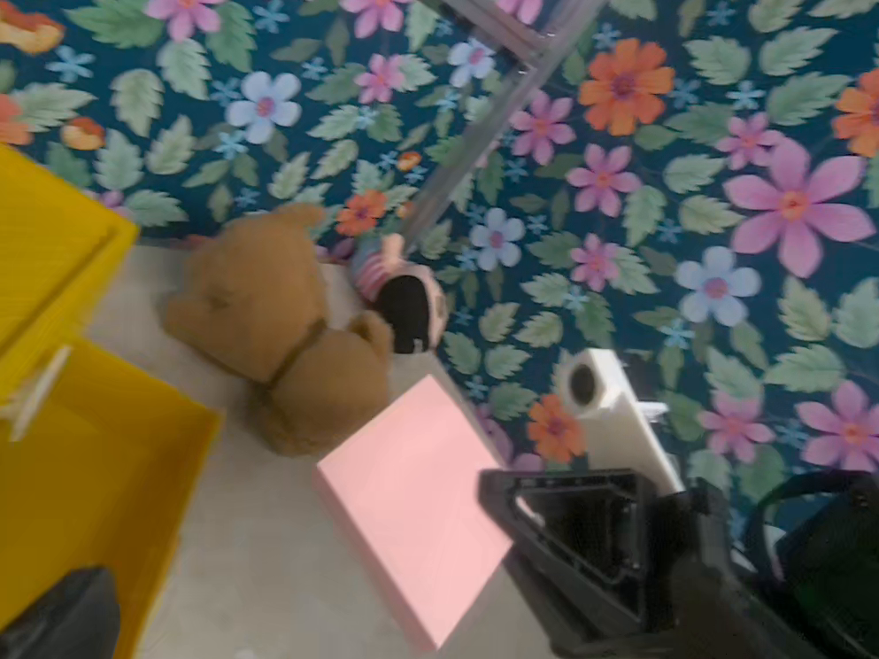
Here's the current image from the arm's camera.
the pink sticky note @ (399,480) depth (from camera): 24.1cm
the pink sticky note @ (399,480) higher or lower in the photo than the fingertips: higher
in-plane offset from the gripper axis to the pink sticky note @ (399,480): left by 0.2cm, then down by 9.5cm
